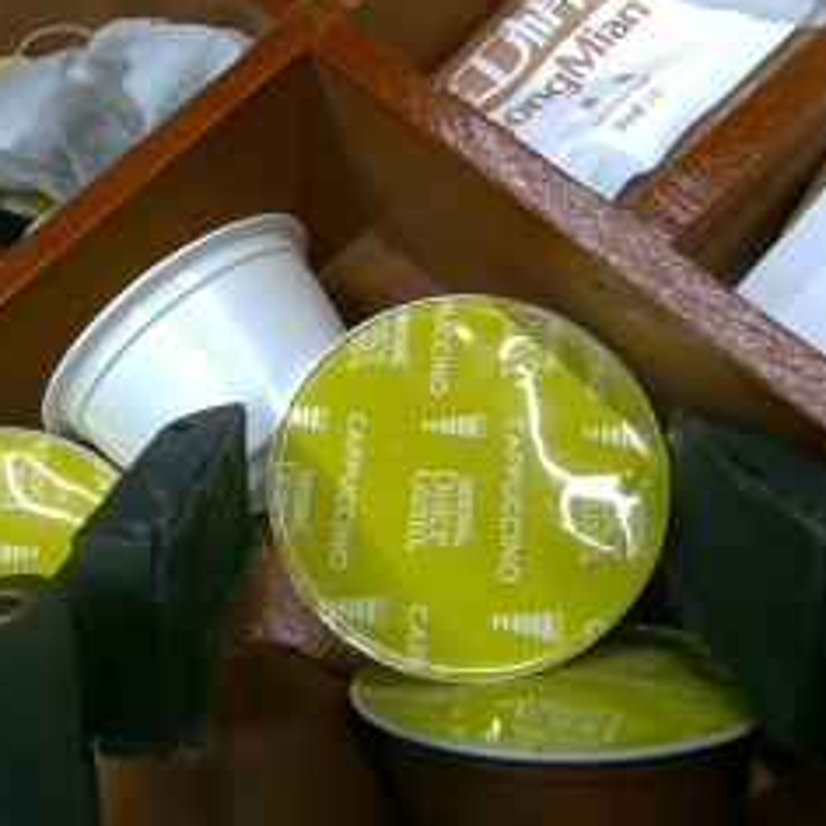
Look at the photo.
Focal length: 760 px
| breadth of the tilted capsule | 0.046 meters |
